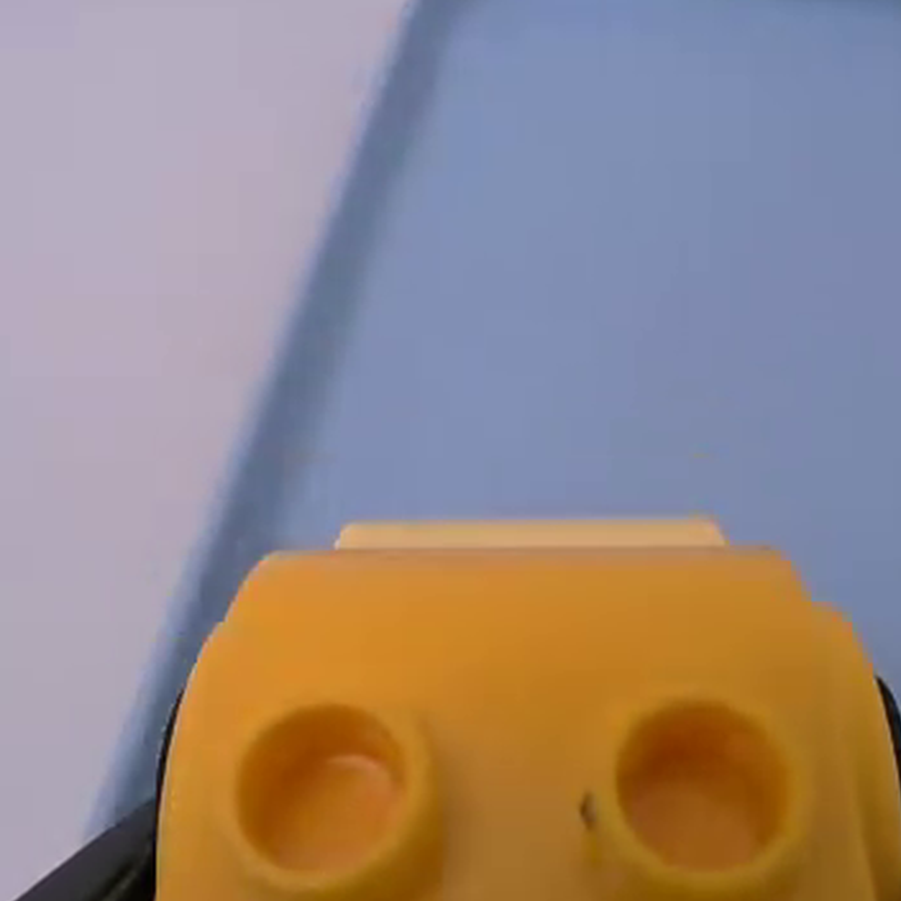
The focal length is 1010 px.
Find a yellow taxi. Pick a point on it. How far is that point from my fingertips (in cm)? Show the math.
Where the fingertips would meet: pixel (535, 838), depth ≈ 9.5 cm
Yellow taxi: pixel (513, 866), depth ≈ 6.6 cm
Forward = object depth - fingertip depth = 6.6 - 9.5 = -2.9 cm
Right of the fingertips ≈ -0.2 cm
Down from the fingertips ≈ -0.9 cm
Distance = sqrt(forward^2 + right^2 + down^2) = sqrt((-2.9)^2 + (-0.2)^2 + (-0.9)^2) = 3.0 cm
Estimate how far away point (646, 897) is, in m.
0.063
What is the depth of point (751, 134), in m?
0.212
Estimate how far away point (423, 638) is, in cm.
7.6
